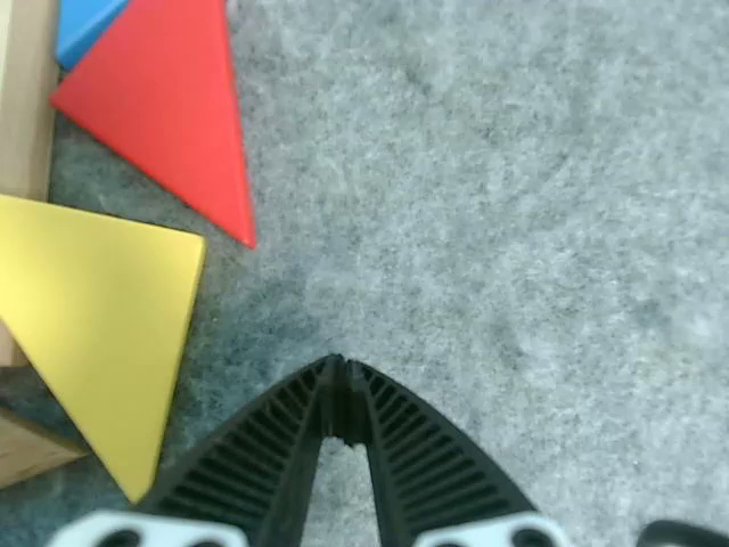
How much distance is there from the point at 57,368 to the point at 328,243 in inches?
2.84

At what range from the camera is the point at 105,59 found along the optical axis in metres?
0.137

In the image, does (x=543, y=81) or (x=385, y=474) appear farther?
(x=543, y=81)

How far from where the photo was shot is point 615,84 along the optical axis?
0.147 m

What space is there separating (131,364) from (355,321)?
5.6cm

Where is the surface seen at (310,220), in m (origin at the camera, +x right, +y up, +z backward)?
(-0.018, 0.015, -0.140)

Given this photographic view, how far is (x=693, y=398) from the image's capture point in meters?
0.134

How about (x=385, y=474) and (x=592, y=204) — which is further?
(x=592, y=204)

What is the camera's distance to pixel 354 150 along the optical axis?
143mm

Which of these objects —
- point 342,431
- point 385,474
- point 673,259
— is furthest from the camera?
point 673,259

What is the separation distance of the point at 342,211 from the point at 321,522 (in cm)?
8.0

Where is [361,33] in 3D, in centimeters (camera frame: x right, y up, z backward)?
(-0.5, 6.9, -14.8)

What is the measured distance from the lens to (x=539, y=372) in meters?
0.134

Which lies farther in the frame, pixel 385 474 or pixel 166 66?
pixel 166 66

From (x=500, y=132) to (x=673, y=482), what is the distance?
102 mm

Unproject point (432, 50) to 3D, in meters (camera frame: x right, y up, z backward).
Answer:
(0.015, 0.064, -0.147)

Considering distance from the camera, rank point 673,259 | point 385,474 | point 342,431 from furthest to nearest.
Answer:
point 673,259
point 342,431
point 385,474

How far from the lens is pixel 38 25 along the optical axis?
0.138 m

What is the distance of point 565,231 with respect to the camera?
0.459ft

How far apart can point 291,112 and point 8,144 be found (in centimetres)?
7.3

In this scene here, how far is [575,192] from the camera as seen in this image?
0.142 m

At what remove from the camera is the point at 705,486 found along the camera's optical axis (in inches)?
5.14

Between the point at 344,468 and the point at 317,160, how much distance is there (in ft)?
0.270
